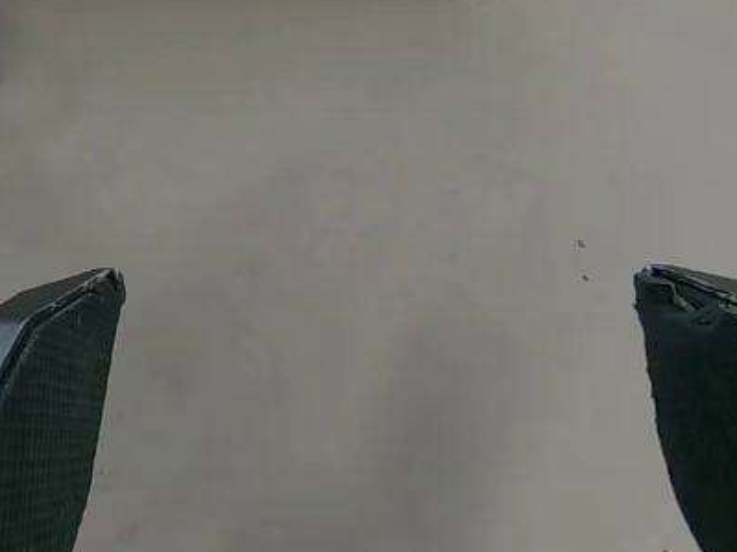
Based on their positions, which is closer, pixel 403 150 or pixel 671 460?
pixel 671 460

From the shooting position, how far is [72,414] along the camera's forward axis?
81 millimetres

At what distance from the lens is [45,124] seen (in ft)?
0.602

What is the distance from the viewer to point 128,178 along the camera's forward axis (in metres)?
0.185

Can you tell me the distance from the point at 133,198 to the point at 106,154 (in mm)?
16

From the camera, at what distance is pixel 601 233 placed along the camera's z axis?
0.770 feet

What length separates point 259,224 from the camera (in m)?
0.192

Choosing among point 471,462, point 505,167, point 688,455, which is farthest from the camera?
point 505,167

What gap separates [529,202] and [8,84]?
158 mm

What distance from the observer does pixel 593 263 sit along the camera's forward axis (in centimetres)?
22.5

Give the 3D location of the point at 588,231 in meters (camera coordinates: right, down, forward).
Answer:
(0.069, -0.014, 0.233)

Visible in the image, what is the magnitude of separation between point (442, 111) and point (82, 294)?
0.568 feet

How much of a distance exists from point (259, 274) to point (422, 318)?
1.73 inches

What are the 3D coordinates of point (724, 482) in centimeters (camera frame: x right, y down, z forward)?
(3.8, 2.2, 8.1)

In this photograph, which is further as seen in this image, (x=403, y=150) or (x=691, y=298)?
(x=403, y=150)

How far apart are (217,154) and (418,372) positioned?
0.266ft

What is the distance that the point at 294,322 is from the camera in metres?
0.179

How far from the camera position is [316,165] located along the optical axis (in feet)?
0.687

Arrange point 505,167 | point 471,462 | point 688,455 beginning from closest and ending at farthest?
1. point 688,455
2. point 471,462
3. point 505,167

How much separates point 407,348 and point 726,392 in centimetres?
10.8

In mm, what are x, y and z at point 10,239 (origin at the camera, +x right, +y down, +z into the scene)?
(-86, -9, 166)

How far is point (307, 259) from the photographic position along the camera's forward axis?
7.54 inches
